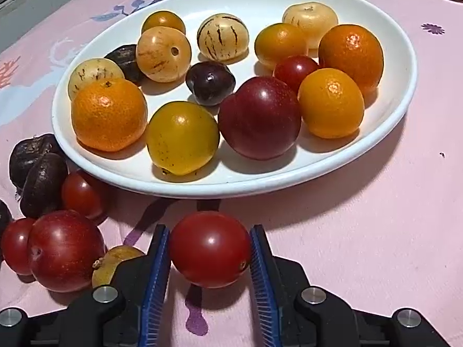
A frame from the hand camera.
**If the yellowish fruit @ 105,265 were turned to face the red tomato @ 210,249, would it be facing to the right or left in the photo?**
right

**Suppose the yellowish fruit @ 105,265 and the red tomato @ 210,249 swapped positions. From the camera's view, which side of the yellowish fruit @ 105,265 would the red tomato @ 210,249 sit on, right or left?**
left

